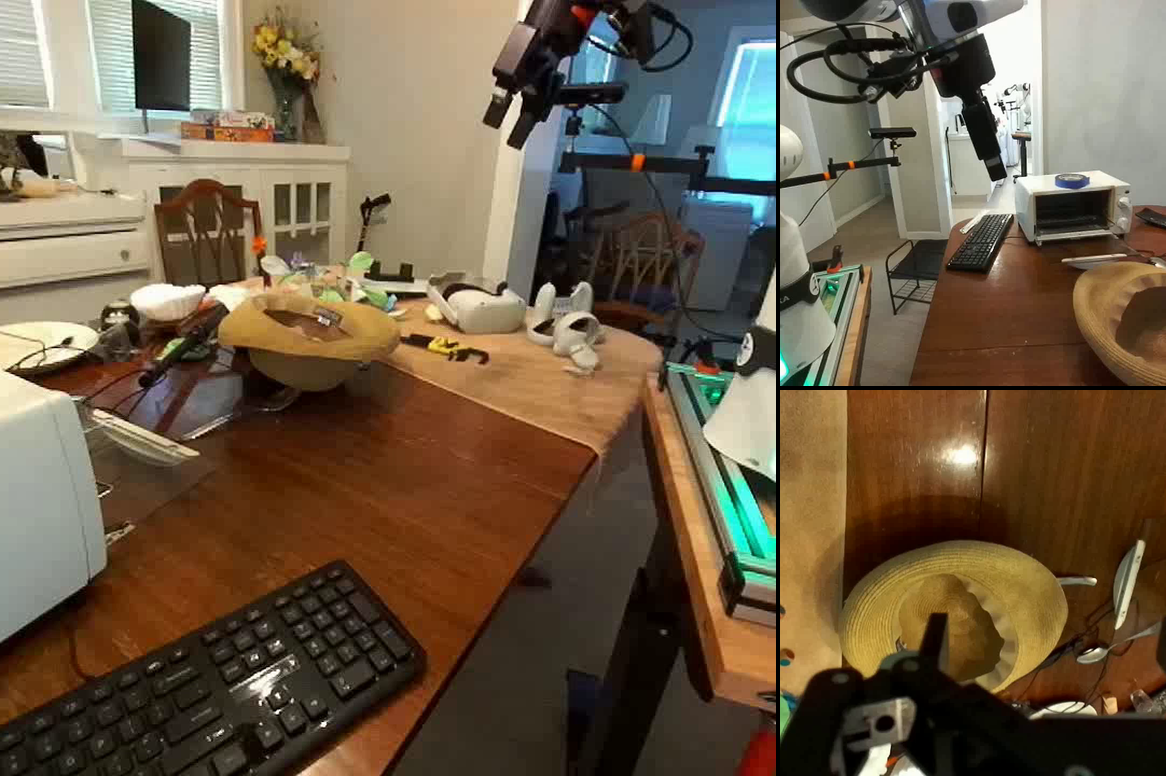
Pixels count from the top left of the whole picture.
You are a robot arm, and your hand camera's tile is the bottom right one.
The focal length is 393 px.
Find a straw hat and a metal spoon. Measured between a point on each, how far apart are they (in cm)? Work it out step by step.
Straw hat: at (1029, 589), depth: about 53.7 cm
Metal spoon: at (1092, 655), depth: about 81.7 cm
Gap across the image: about 21.9 cm
Depth gap = 81.7 - 53.7 = 28.0 cm
Total distance = sqrt(gap across the image^2 + depth gap^2) = sqrt(21.9^2 + 28.0^2) = 35.5 cm
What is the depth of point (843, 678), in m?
0.106
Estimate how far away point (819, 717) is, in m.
0.092
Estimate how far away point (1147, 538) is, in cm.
68.1
